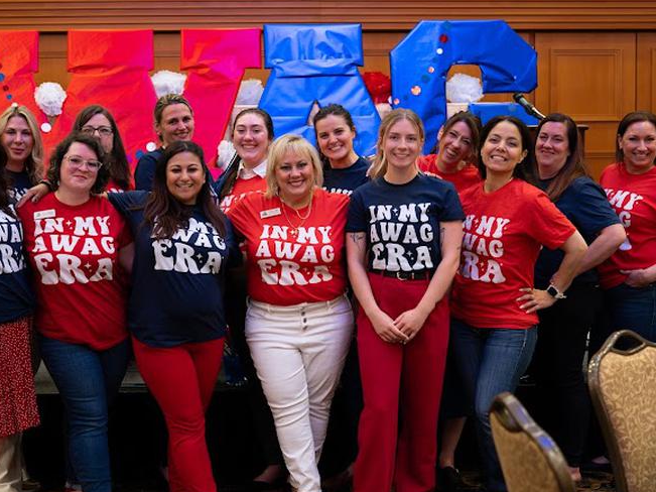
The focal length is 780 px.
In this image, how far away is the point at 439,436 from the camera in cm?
362

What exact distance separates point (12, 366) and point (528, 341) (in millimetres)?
1922

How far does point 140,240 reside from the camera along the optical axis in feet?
9.18

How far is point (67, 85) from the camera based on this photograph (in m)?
5.59

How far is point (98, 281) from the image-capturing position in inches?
110

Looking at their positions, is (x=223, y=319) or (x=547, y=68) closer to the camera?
(x=223, y=319)

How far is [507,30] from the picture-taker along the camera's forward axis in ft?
16.2

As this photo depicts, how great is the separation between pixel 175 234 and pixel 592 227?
5.63 feet

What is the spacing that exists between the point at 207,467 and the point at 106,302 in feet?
2.36

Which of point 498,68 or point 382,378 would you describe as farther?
point 498,68

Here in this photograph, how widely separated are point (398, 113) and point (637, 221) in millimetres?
1300

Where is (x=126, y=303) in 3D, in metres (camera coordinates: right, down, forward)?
(-0.77, 0.22, 2.92)

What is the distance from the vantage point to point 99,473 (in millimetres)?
2777

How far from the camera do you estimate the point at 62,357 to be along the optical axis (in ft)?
9.04

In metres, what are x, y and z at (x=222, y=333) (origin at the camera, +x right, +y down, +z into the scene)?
(-0.40, 0.33, 2.89)

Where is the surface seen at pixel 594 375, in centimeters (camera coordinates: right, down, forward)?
(73, 35, 217)

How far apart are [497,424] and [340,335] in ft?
4.40

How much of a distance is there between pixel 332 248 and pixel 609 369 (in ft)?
3.66

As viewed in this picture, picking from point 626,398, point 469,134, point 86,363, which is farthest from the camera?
point 469,134

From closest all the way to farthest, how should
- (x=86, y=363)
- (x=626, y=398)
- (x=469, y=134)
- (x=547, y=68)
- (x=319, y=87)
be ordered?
(x=626, y=398), (x=86, y=363), (x=469, y=134), (x=319, y=87), (x=547, y=68)

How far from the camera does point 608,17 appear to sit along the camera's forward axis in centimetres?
609

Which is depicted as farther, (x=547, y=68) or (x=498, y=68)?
(x=547, y=68)

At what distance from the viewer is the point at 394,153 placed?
296cm
